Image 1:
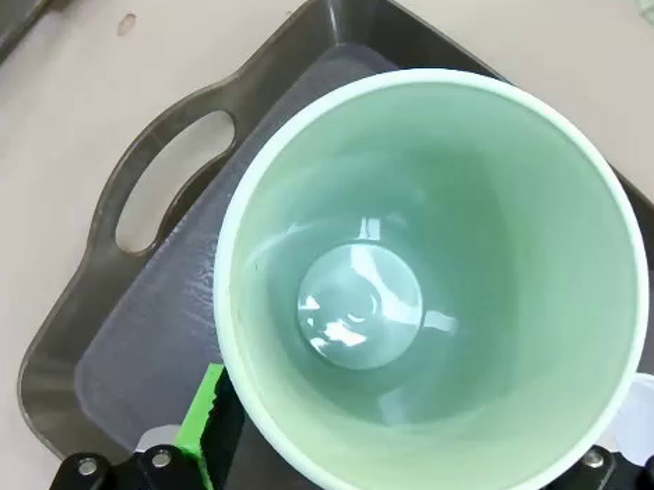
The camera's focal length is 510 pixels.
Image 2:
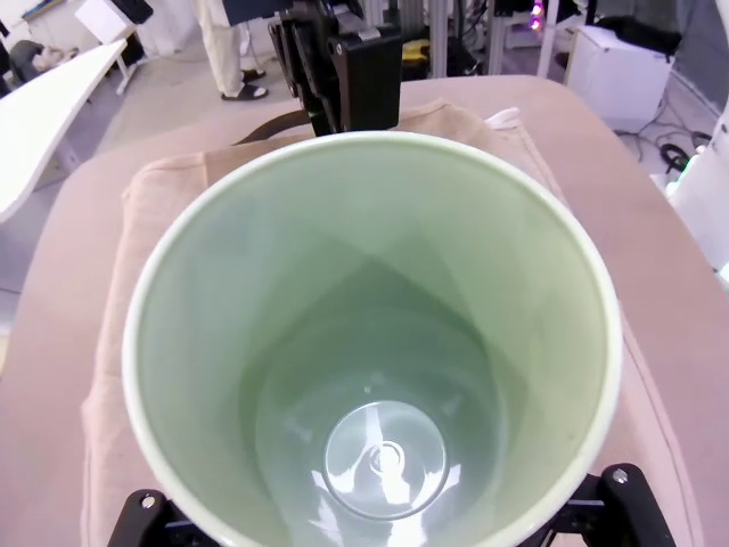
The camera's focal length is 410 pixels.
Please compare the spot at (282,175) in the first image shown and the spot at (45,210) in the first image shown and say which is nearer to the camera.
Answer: the spot at (282,175) in the first image shown
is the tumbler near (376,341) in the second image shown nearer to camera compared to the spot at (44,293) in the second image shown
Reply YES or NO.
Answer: YES
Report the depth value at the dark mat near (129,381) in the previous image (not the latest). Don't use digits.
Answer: twenty-four centimetres
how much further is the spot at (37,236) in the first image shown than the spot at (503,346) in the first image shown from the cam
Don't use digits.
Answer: twelve centimetres
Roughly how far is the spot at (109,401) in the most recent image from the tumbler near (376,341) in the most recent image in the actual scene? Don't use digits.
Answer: seventeen centimetres
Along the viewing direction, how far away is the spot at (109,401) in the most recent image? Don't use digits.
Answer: twenty centimetres
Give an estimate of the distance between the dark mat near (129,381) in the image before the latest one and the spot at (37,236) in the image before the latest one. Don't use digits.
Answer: ten centimetres
